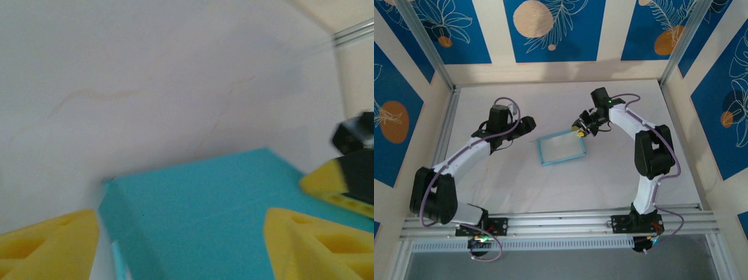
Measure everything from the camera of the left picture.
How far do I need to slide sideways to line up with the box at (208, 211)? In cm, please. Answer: Right 2.2 cm.
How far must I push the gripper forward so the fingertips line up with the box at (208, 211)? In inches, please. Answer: 2.8 in.
